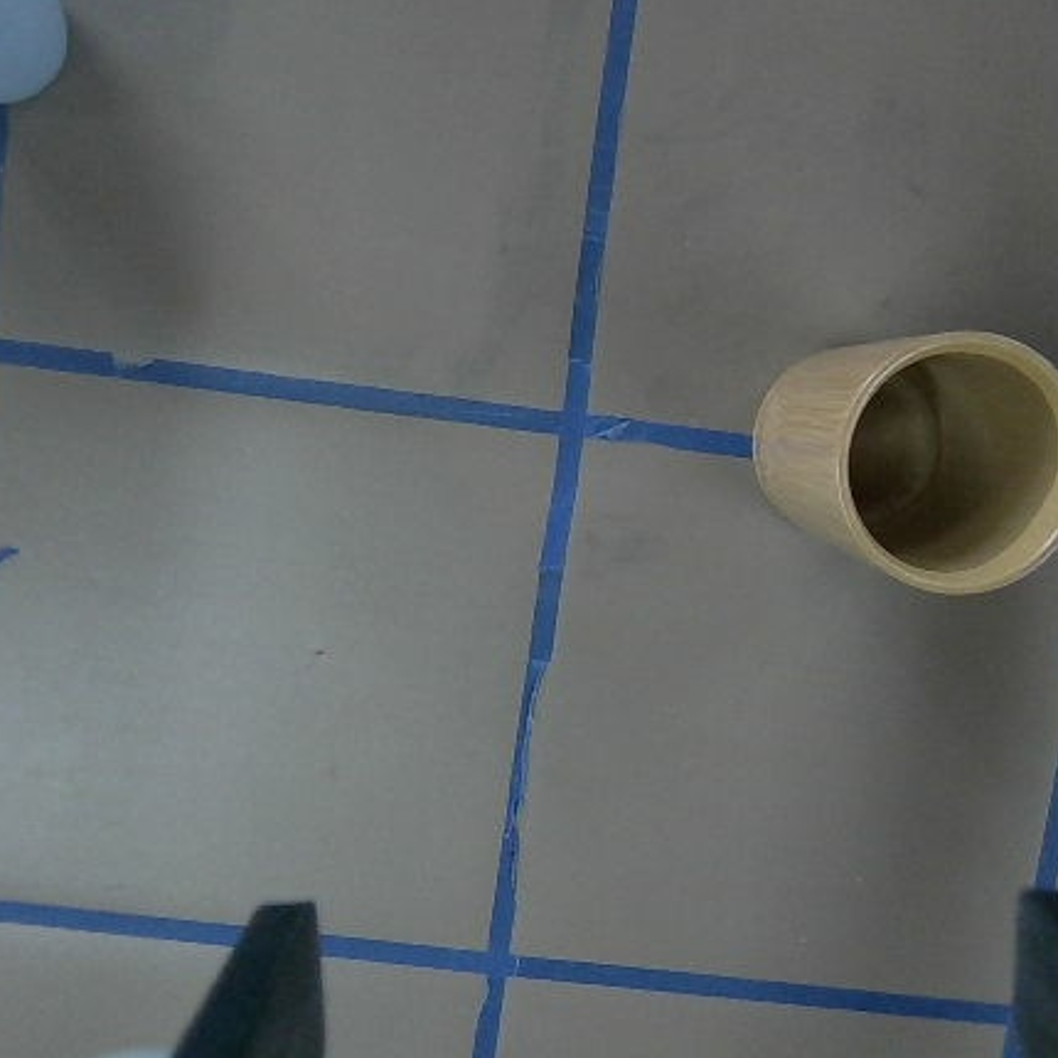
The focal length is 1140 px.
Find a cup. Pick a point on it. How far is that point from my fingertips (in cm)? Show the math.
Where the fingertips would meet: pixel (659, 918), depth ≈ 16.0 cm
Cup: pixel (933, 451), depth ≈ 46.9 cm
Forward = object depth - fingertip depth = 46.9 - 16.0 = 30.9 cm
Right of the fingertips ≈ 13.5 cm
Down from the fingertips ≈ -8.0 cm
Total distance = √(forward² + right² + down²) = √(30.9² + 13.5² + (-8.0)²) = 34.7 cm
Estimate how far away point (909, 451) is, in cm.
47.1
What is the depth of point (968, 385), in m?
0.414
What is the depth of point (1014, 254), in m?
0.478
